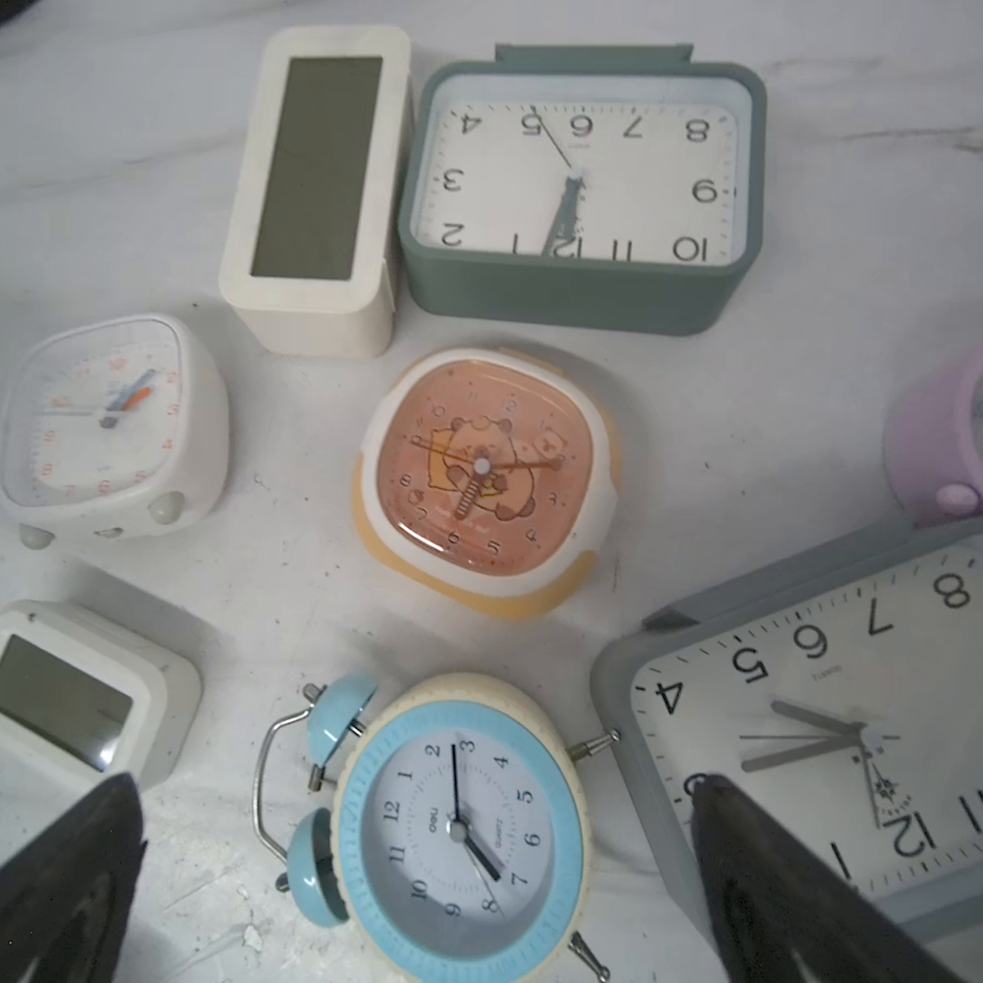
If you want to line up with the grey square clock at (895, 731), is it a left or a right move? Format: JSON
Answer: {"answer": "right"}
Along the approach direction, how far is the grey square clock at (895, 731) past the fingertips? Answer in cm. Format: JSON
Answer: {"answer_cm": 6.6}
